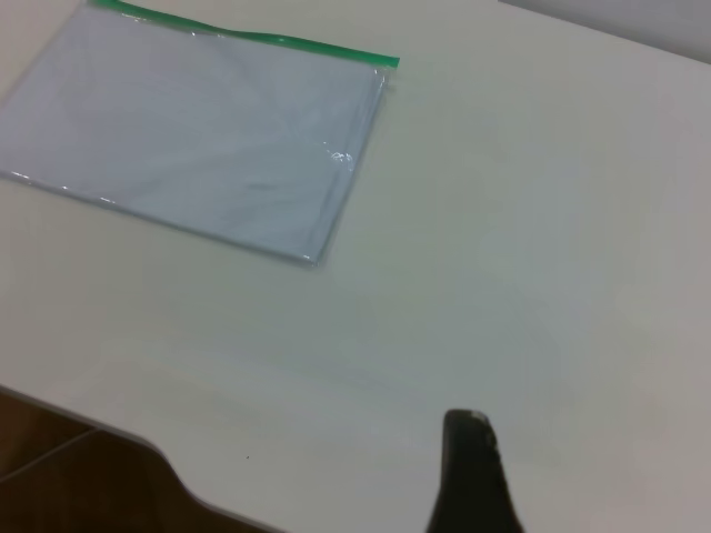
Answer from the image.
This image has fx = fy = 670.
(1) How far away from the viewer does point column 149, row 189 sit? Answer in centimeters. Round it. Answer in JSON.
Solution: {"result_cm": 56}
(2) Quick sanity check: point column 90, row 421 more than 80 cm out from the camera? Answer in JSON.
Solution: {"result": false}
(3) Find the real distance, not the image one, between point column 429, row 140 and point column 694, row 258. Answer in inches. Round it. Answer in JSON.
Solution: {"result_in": 10}
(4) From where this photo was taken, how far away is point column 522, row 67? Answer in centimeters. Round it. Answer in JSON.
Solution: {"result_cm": 67}
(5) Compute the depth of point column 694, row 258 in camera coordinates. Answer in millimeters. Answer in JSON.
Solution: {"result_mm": 561}
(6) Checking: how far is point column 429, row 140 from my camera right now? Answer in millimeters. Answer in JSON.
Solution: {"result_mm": 610}
